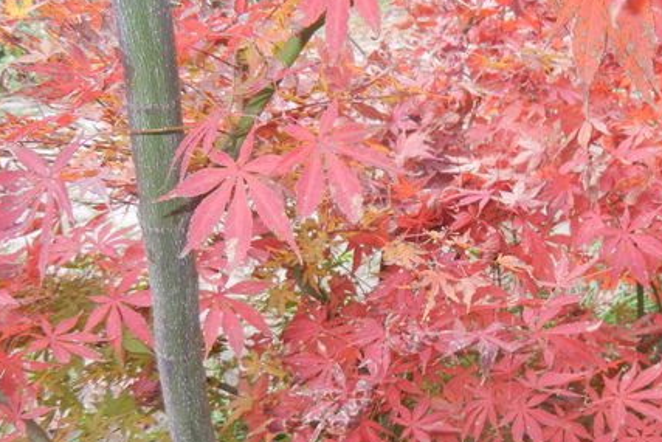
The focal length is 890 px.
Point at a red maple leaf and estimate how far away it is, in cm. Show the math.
Pixel: (234, 199)
Edge pixels: (191, 250), (275, 155)
Apparent size = √((275 − 191)² + (250 − 155)²) = 127 px
True size ≈ 6.6 cm
Depth = focal length × true size ÷ apparent size = 890 × 6.6 ÷ 127 = 46.3 cm
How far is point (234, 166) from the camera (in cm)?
47.0
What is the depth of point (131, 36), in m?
0.449
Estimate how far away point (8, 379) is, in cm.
61.8
